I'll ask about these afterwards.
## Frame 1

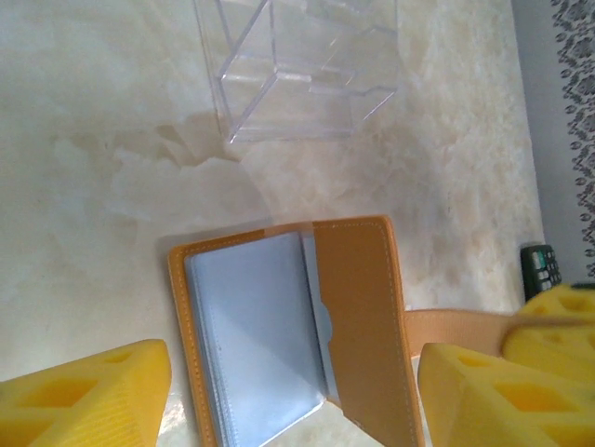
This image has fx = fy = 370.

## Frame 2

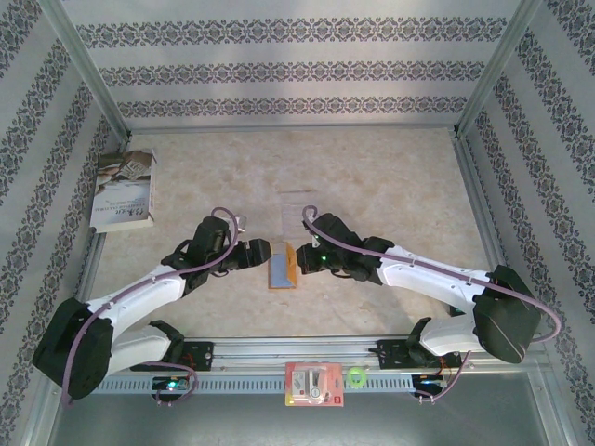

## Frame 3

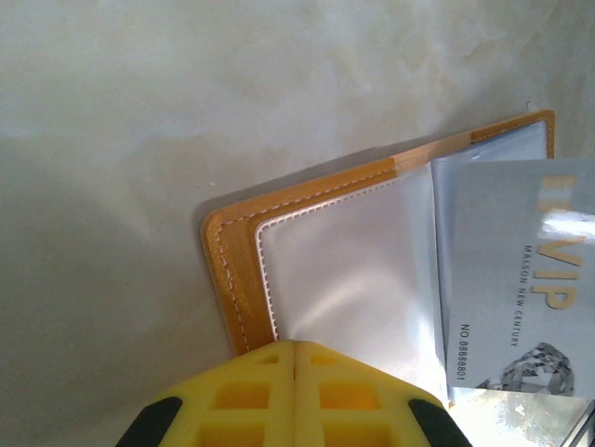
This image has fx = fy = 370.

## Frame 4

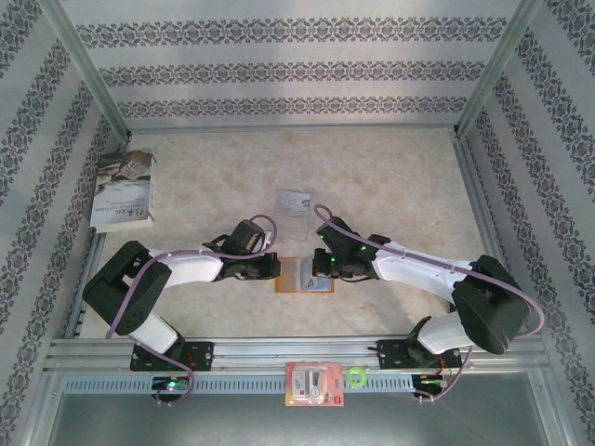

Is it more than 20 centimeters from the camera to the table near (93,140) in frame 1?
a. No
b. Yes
a. No
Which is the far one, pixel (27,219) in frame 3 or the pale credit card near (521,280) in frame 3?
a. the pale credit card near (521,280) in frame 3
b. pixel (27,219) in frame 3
a. the pale credit card near (521,280) in frame 3
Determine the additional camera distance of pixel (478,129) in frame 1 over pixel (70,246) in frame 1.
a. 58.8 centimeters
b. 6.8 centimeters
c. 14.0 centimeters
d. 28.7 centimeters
d. 28.7 centimeters
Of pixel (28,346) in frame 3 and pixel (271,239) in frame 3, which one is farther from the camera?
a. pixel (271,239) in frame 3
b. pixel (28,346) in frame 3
a. pixel (271,239) in frame 3
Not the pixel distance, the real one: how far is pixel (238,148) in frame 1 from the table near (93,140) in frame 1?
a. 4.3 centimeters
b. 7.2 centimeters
b. 7.2 centimeters
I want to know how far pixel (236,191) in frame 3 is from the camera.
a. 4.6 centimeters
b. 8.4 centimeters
b. 8.4 centimeters
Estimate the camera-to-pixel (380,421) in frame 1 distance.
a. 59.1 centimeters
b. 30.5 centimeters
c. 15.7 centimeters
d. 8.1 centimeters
c. 15.7 centimeters
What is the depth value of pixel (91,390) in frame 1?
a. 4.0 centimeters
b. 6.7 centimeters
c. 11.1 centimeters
b. 6.7 centimeters
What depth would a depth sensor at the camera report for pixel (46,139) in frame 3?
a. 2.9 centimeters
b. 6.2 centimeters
b. 6.2 centimeters
